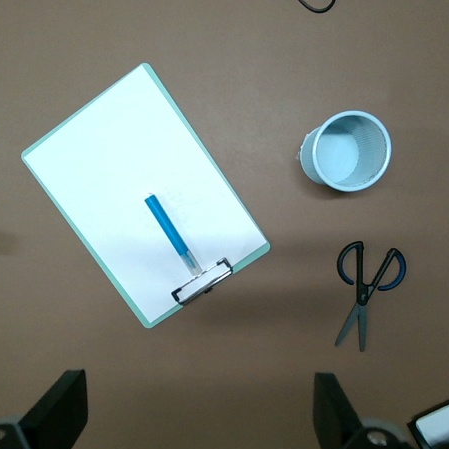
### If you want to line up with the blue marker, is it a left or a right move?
Left.

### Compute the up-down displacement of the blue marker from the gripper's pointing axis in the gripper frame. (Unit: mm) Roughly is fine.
28 millimetres up.

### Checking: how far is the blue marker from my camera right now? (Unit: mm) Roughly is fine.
Around 535 millimetres.

